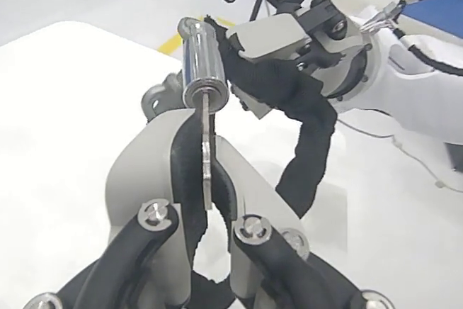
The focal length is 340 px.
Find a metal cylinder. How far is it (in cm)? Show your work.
Location: (204, 74)
Endpoints: (183, 66), (221, 63)
Span in pixels = √((221 - 183)² + (66 - 63)²) = 38 px
Real span ≈ 1.6 cm
Depth = focal length · real span / span in pixels = 340 · 1.6 / 38 = 14.3 cm
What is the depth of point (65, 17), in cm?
219.0
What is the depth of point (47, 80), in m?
0.51
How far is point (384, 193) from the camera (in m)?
1.74
